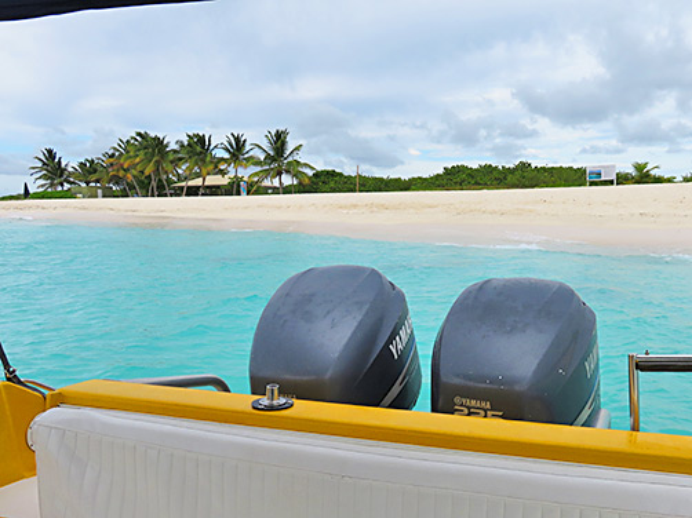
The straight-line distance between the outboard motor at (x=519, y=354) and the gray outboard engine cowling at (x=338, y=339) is 0.74m.
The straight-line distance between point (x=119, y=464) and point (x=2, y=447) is 0.81m.
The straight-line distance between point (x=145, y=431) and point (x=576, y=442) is 1.40m.
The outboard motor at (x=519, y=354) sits 3.23m from the camera.
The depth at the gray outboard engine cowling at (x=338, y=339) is 3.43m.
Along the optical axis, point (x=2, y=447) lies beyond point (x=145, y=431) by 0.52m.
